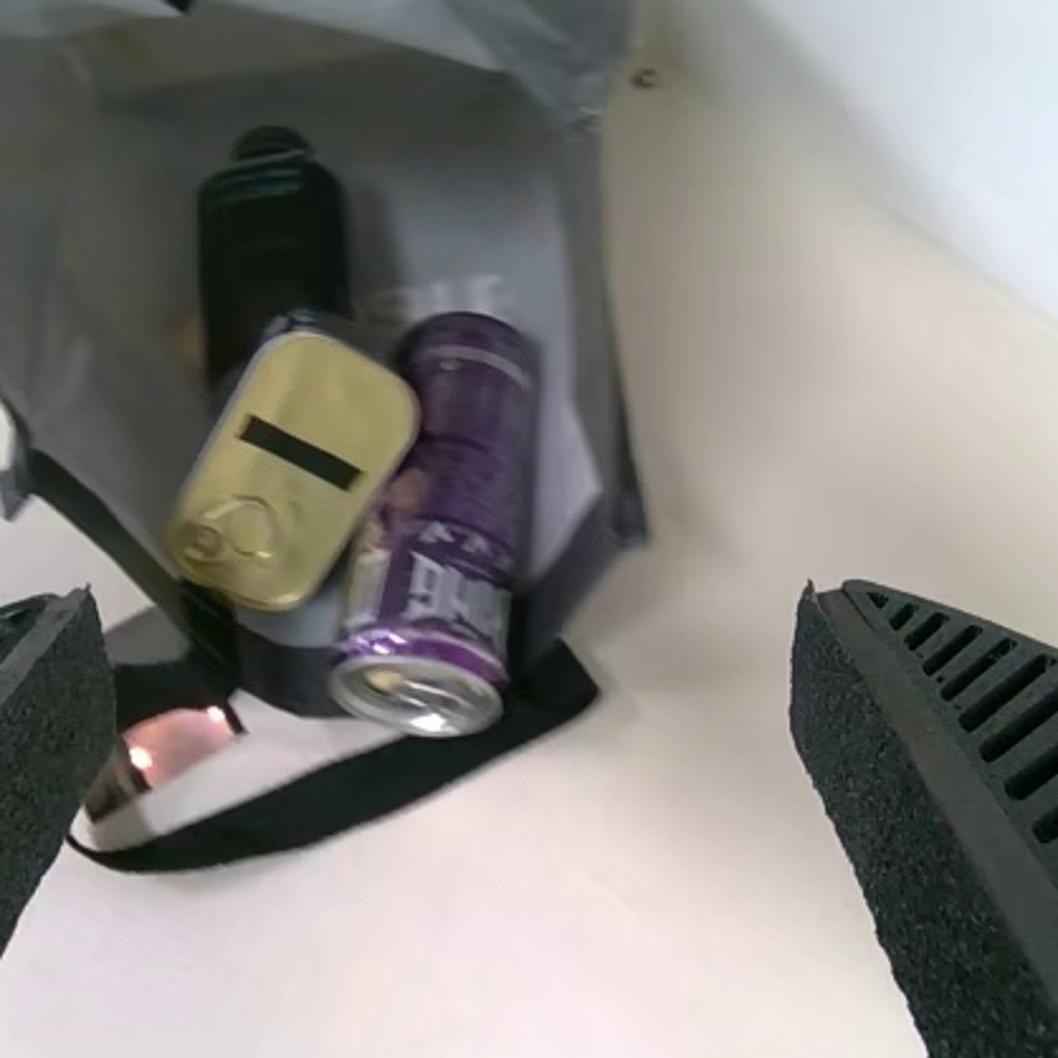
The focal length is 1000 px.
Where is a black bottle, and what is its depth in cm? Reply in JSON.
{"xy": [272, 249], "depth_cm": 40.0}
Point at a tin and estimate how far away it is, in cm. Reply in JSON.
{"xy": [297, 461], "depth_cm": 33.5}
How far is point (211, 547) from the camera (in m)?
0.343
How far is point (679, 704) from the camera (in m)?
0.347
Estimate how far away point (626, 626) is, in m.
0.366
